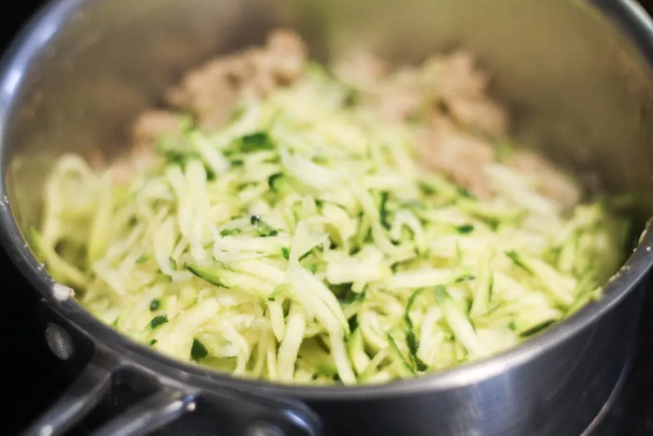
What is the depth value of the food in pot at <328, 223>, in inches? About 11.9 inches from the camera.
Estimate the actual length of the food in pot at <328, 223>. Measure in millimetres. About 180 millimetres, I think.
